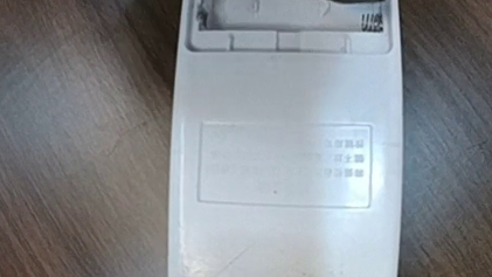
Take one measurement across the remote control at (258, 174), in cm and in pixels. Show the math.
Physical size: about 5.2 cm
Endpoints: (171, 173), (400, 178)
Apparent size = sqrt((400 - 171)^2 + (178 - 173)^2) = 229 px
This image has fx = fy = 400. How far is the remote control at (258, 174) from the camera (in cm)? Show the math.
Depth = focal length * physical size / apparent size = 400 * 5.2 / 229 = 9.1 cm
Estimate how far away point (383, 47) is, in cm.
8.9
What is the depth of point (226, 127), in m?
0.09
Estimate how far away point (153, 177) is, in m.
0.11
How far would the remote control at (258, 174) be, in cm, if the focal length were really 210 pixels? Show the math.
Depth = focal length * physical size / apparent size = 210 * 5.2 / 229 = 4.8 cm
